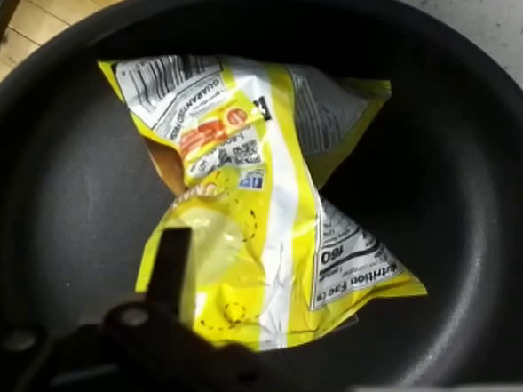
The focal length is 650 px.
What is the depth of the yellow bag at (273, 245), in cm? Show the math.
True size: about 11.3 cm
Edge pixels: (242, 58), (290, 347)
Apparent size = sqrt((290 - 242)^2 + (347 - 58)^2) = 293 px
Distance = focal length * true size / apparent size = 650 * 11.3 / 293 = 25.1 cm
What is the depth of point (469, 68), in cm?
24.6
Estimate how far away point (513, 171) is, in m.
0.29
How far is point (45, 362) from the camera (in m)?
0.10
